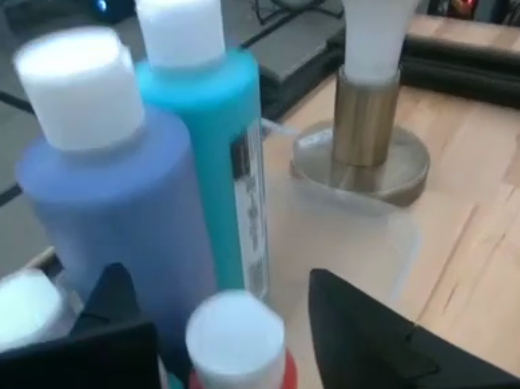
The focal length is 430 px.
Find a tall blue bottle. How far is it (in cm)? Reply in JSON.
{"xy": [106, 174], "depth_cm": 10.8}
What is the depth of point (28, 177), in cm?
11.3
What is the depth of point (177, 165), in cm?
11.5
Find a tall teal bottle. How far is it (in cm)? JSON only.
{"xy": [198, 76], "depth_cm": 14.2}
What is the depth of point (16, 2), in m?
2.809
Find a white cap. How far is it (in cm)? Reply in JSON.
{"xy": [72, 63], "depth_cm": 9.8}
